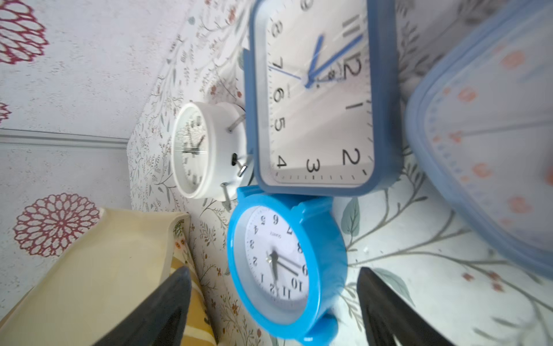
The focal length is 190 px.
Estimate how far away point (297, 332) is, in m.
0.138
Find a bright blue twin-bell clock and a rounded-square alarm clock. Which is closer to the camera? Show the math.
Bright blue twin-bell clock: at (287, 249), depth ≈ 16.0 cm
Rounded-square alarm clock: at (323, 124), depth ≈ 13.0 cm
Compare the depths: 13.0 < 16.0
Answer: rounded-square alarm clock
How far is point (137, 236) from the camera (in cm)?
28.6
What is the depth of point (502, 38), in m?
0.080
